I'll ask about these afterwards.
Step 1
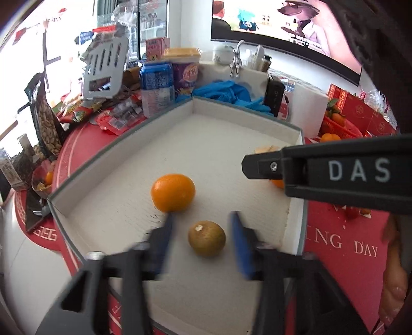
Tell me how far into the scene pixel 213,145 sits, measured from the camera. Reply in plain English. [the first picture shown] Estimated at 217 millimetres.
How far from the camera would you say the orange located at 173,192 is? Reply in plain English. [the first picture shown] It's 123 millimetres away.
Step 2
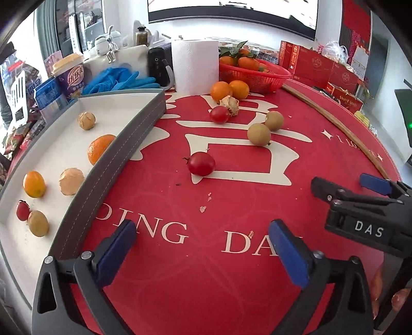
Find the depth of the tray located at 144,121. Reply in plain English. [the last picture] I'd say 162 millimetres.
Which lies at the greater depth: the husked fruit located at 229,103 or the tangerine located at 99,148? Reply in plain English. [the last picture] The husked fruit is the more distant one.
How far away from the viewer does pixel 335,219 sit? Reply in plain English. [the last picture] I'd estimate 70 millimetres.
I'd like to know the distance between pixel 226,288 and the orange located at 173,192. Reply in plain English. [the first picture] Roughly 84 millimetres in a straight line.
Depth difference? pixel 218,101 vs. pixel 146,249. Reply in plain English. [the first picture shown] 185 millimetres.
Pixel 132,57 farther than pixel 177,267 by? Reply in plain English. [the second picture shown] Estimated 123 millimetres.
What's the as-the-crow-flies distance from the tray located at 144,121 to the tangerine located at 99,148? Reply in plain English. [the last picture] Around 61 millimetres.
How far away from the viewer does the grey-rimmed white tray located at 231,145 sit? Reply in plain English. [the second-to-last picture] 220 millimetres from the camera.
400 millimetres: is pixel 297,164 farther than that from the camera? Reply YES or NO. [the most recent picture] NO
